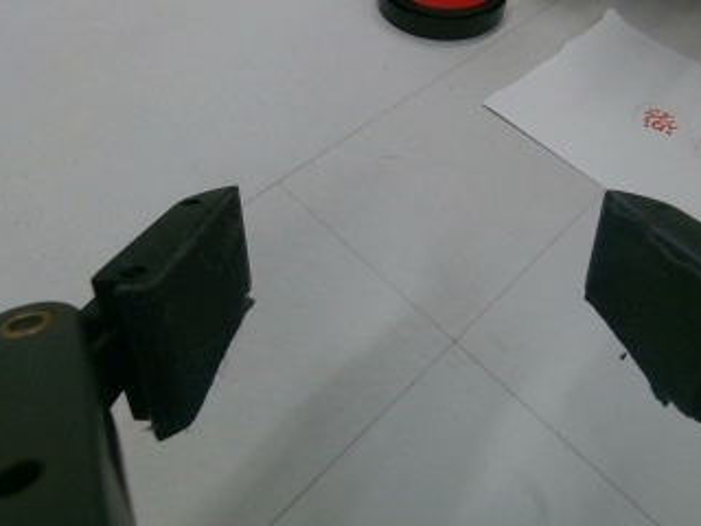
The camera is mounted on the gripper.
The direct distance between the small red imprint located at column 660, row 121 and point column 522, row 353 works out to 14 cm.
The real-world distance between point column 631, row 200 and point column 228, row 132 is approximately 16 cm.
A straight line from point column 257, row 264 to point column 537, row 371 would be 10 cm long.
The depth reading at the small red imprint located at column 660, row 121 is 20 cm.
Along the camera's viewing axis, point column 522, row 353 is 15 cm out.
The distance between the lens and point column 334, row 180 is 19 cm.
